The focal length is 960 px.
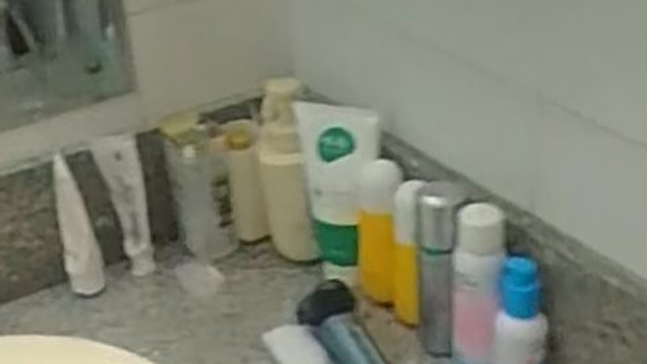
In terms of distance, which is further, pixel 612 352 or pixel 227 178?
pixel 227 178

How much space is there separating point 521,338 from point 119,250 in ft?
1.61

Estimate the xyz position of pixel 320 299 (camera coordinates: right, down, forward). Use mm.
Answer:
(-3, 110, 902)

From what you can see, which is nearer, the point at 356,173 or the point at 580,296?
the point at 580,296

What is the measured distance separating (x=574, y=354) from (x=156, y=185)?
19.38 inches

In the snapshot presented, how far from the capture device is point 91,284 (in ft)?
3.33

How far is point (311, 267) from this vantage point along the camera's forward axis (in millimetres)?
1032

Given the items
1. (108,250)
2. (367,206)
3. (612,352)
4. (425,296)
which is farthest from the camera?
(108,250)

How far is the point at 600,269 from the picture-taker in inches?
29.11

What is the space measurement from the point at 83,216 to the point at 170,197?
3.83 inches

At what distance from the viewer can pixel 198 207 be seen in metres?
1.03

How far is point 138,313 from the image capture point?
3.256 feet

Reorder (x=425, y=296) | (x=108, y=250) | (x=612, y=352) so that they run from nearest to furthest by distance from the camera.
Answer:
(x=612, y=352)
(x=425, y=296)
(x=108, y=250)

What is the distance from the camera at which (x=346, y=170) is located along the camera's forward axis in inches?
37.14

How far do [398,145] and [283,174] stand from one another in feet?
0.44

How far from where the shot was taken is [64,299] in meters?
1.01

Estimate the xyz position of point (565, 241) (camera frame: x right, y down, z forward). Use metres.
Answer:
(0.189, 0.047, 0.762)

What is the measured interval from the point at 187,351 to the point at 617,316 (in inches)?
16.05

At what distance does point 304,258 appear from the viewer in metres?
1.04

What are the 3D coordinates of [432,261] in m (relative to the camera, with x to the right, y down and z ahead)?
(0.094, 0.069, 0.835)

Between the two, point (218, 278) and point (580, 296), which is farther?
point (218, 278)

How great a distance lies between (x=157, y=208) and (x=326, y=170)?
23.4cm

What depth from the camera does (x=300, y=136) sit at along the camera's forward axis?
1.00 meters
